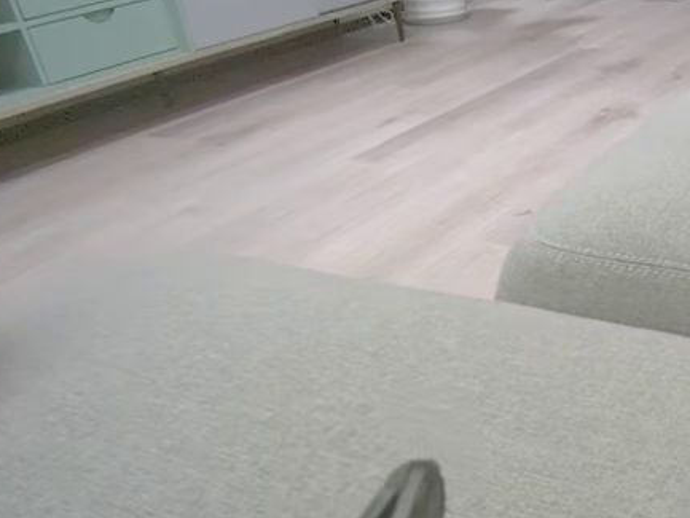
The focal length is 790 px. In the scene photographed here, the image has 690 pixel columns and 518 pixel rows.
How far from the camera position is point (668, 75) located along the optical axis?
231.1cm

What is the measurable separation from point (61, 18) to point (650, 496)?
7.676 feet

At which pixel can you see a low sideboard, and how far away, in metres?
(16, 21), 2.290 metres

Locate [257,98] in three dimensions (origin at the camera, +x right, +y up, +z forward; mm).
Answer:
(-243, 479, 2736)

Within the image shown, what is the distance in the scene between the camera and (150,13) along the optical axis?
8.316ft

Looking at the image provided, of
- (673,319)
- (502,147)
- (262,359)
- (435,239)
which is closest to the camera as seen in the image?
(262,359)

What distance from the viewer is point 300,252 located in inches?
61.01

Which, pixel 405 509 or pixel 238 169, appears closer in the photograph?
pixel 405 509

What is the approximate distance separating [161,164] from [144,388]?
1855 mm

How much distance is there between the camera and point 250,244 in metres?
1.620

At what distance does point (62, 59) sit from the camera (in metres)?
2.378

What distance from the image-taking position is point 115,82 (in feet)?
8.109

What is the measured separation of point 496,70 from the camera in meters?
2.622

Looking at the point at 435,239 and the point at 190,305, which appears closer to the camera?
the point at 190,305

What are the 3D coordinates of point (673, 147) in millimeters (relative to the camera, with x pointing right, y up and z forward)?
(270, 100, 646)

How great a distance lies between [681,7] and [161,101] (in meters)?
2.043

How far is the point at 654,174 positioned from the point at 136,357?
15.64 inches

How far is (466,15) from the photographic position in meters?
3.675
